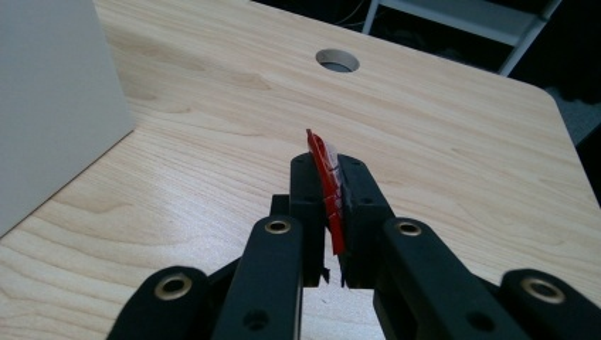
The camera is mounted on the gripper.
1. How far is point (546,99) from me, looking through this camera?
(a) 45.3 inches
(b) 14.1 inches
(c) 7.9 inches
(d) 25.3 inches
(b) 14.1 inches
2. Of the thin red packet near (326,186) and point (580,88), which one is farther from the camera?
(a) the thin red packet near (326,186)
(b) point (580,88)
(b) point (580,88)
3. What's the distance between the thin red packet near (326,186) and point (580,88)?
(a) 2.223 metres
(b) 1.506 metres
(a) 2.223 metres
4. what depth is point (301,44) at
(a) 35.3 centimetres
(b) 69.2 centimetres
(a) 35.3 centimetres
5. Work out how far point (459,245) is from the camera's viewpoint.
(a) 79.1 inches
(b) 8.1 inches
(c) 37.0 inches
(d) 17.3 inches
(b) 8.1 inches
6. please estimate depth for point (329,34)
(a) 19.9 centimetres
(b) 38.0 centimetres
(b) 38.0 centimetres
